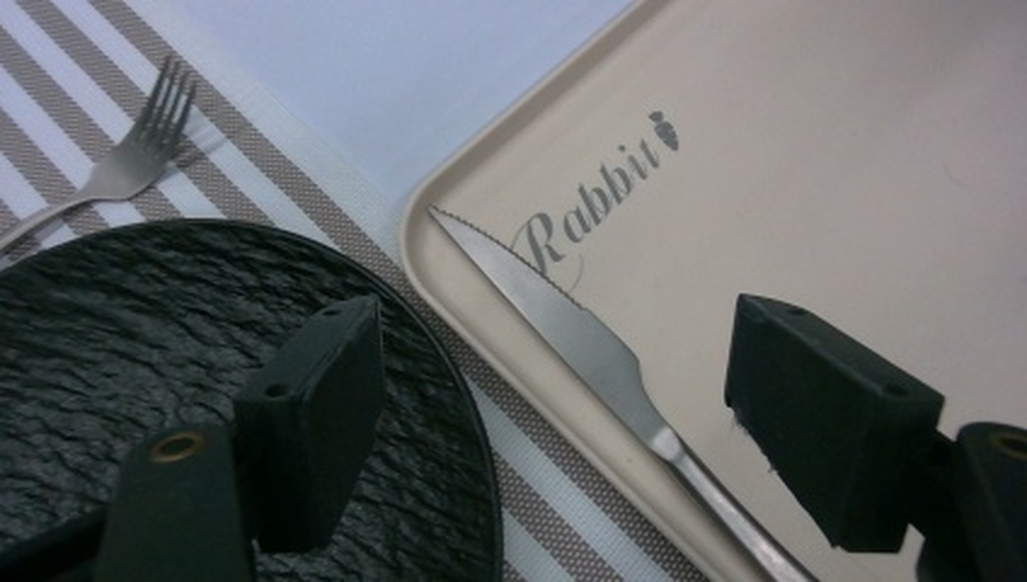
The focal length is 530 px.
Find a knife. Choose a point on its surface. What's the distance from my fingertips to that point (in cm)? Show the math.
Where the fingertips would meet: pixel (561, 321), depth ~ 11.2 cm
Knife: pixel (570, 331), depth ~ 19.5 cm
Forward = object depth - fingertip depth = 19.5 - 11.2 = 8.3 cm
Right of the fingertips ~ 1.1 cm
Down from the fingertips ~ 0.9 cm
Distance = sqrt(forward**2 + right**2 + down**2) = sqrt(8.3**2 + 1.1**2 + 0.9**2) = 8.4 cm
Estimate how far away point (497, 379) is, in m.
0.194
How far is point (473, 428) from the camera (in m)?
0.166
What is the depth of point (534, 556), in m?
0.175
